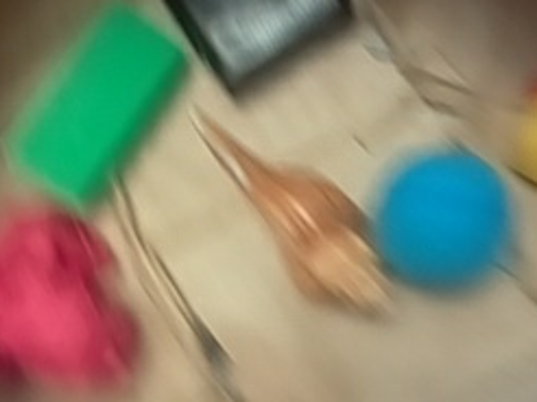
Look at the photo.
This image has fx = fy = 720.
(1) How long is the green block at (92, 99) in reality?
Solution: 6.4 cm
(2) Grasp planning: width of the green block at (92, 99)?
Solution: 3.6 cm
